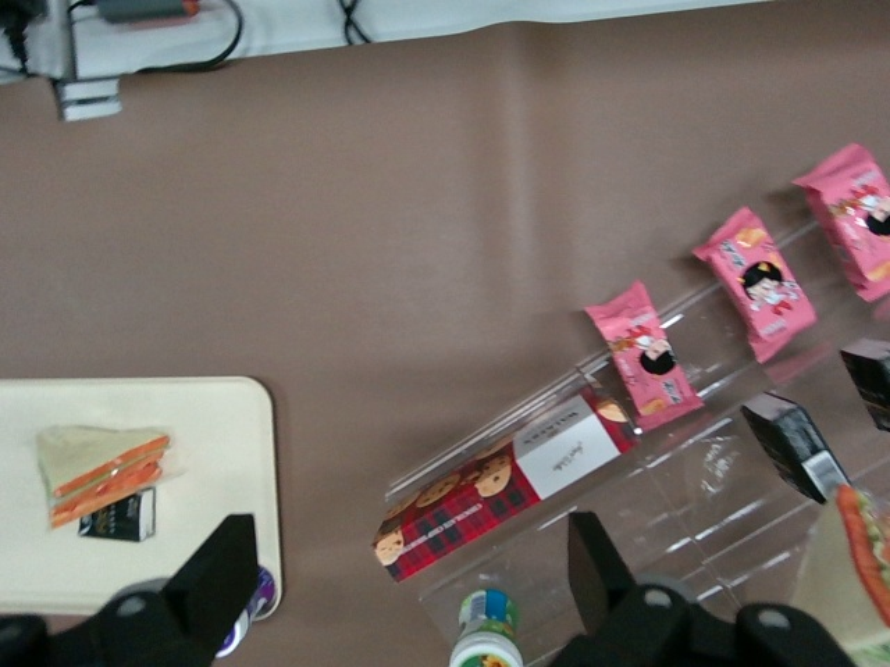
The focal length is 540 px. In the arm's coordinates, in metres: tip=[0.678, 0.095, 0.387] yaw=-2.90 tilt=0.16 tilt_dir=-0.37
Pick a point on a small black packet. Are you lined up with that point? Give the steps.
Small black packet: at (783, 427)
Spot straight below the gripper: (493, 370)
Offset right in the picture ≈ 0.214 m
Offset up in the picture ≈ -0.027 m
Picture right, in the arm's axes = (cos(yaw), sin(yaw)) = (cos(-2.90), sin(-2.90)) = (-0.971, -0.239)
Picture up, in the arm's axes = (-sin(yaw), cos(yaw)) = (0.239, -0.971)
Move = offset right × picture right + offset up × picture up = 0.214 × (-0.971, -0.239) + (-0.027) × (0.239, -0.971) = (-0.214, -0.025) m
New position = tip + move = (0.678, 0.095) + (-0.214, -0.025) = (0.464, 0.070) m
Length of the move = √((-0.214)² + (-0.025)²) = 0.215 m
Lined up (within 0.02 m)? 0.215 ≥ 0.02, so no
